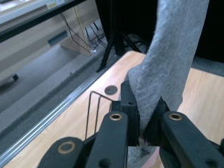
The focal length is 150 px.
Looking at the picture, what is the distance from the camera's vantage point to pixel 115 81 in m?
0.59

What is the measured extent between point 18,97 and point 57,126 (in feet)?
4.09

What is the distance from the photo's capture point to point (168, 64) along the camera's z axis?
0.254ft

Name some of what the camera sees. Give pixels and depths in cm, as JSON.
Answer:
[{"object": "grey cloth", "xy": [168, 66], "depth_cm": 7.8}]

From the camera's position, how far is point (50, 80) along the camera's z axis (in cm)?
159.7

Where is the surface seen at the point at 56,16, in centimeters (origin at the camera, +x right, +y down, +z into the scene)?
(-48.6, -59.3, 135.0)

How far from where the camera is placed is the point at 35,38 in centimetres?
129.4

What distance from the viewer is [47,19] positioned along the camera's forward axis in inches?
38.30

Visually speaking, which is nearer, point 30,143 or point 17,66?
point 30,143

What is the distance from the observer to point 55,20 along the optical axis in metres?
1.36

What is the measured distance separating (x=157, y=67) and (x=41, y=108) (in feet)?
4.73

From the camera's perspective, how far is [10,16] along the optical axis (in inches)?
42.00

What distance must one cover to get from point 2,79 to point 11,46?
0.877 ft

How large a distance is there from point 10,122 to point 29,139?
0.945 ft

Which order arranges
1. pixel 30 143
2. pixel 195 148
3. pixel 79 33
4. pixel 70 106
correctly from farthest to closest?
pixel 79 33 → pixel 70 106 → pixel 30 143 → pixel 195 148

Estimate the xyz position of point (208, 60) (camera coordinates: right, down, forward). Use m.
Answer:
(0.899, -0.219, 1.357)

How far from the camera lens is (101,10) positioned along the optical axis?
1329 mm

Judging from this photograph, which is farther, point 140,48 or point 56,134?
point 140,48
